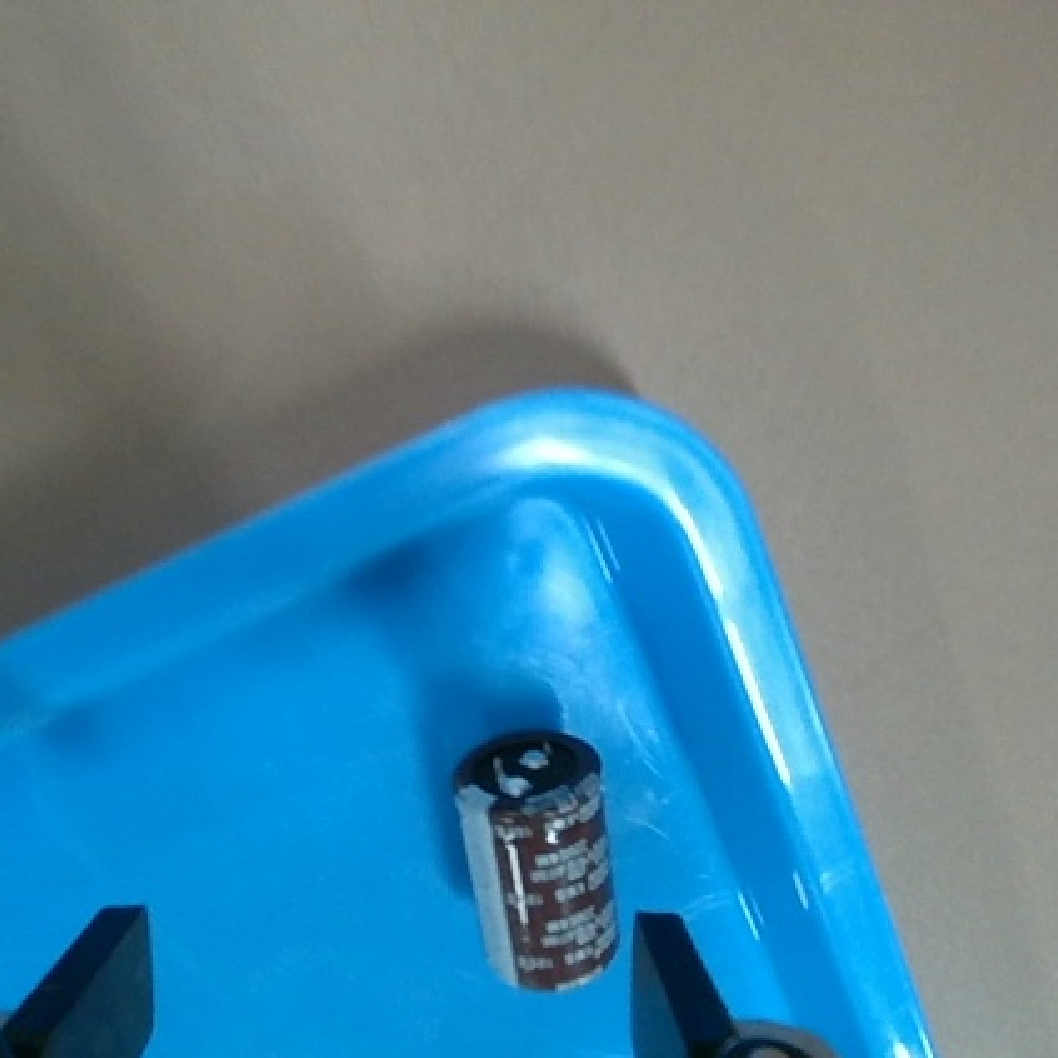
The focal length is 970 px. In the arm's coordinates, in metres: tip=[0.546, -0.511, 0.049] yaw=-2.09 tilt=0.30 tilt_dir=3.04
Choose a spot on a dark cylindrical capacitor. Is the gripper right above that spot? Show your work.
Dark cylindrical capacitor: at (529, 789)
Where the gripper would land: (372, 810)
Offset right in the picture: about 0.031 m
Offset up in the picture: about 0.015 m
Picture right, in the arm's axes = (cos(yaw), sin(yaw)) = (cos(-2.09), sin(-2.09)) = (-0.496, -0.868)
Picture up, in the arm's axes = (-sin(yaw), cos(yaw)) = (0.868, -0.496)
Move = offset right * picture right + offset up * picture up = 0.031 * (-0.496, -0.868) + 0.015 * (0.868, -0.496) = (-0.002, -0.034) m
New position = tip + move = (0.546, -0.511) + (-0.002, -0.034) = (0.544, -0.545) m
Distance to move = sqrt((-0.002)^2 + (-0.034)^2) = 0.034 m
Lined up (within 0.02 m)? 0.034 >= 0.02, so no
